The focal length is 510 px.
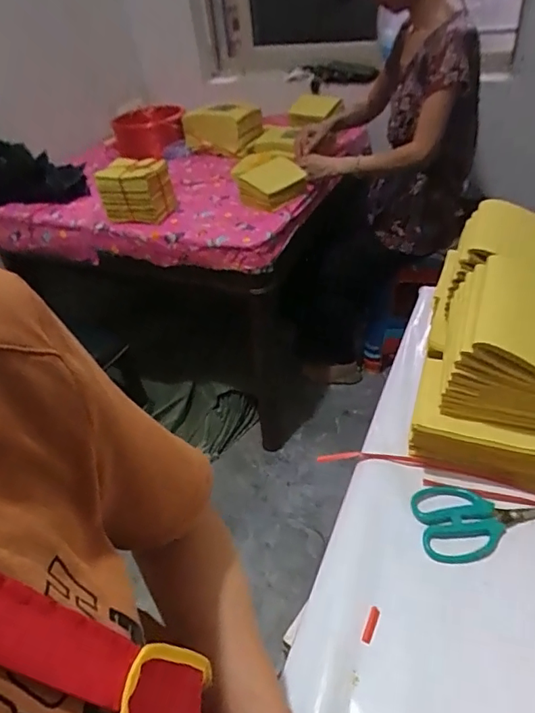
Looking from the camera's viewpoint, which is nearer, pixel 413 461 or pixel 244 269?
pixel 413 461

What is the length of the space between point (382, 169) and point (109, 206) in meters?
0.798

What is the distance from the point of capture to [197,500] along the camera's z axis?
339 millimetres

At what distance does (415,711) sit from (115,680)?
412mm

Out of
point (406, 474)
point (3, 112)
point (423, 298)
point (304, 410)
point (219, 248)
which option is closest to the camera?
point (406, 474)

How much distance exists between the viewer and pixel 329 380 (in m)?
2.048

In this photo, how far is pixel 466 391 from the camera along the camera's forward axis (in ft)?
1.738

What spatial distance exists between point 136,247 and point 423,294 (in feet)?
2.858

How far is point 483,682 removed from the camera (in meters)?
0.474

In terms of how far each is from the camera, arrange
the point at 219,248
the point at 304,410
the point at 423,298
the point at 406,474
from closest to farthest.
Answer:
the point at 406,474
the point at 423,298
the point at 219,248
the point at 304,410

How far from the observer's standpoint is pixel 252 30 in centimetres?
212.0

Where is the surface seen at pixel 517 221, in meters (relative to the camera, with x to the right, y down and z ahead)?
(0.351, -0.190, 0.710)

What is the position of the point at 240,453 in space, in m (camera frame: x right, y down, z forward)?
(-0.095, 0.346, 1.810)

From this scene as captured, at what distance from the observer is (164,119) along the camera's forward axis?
182.3cm

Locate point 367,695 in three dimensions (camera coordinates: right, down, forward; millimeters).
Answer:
(98, 335, 500)

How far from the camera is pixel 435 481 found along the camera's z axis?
57.9cm

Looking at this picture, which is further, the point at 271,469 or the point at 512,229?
the point at 271,469

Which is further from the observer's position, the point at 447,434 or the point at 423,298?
the point at 423,298

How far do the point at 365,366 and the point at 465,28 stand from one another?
4.205 ft

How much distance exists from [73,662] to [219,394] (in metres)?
1.673

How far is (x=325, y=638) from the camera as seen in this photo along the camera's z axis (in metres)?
0.512

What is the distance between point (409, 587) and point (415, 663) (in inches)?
2.84

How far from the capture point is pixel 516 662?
464mm
